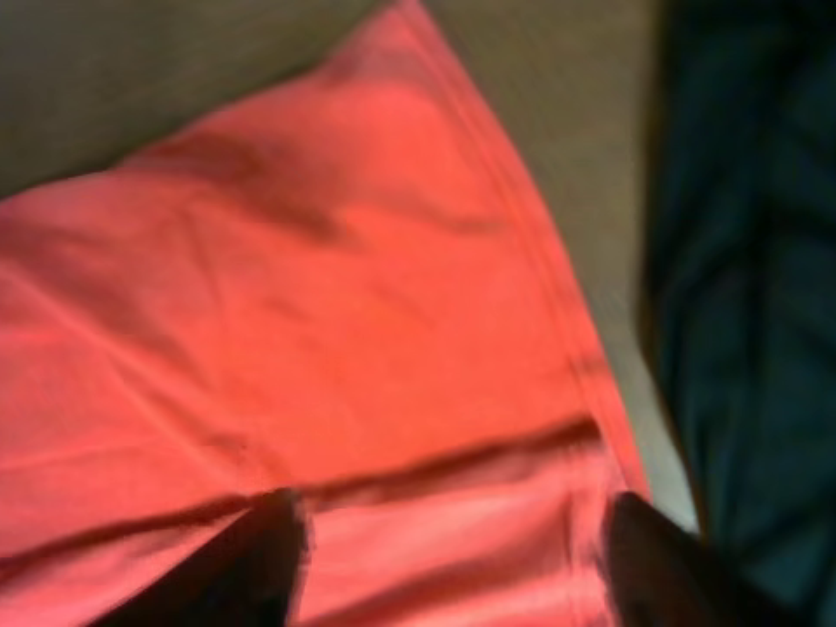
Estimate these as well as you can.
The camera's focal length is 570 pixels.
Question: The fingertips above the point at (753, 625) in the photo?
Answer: Yes

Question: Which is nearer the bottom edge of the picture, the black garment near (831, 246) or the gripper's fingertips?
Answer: The gripper's fingertips

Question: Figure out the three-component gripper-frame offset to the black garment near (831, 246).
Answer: Right 13.8 centimeters, up 0.7 centimeters, forward 12.7 centimeters

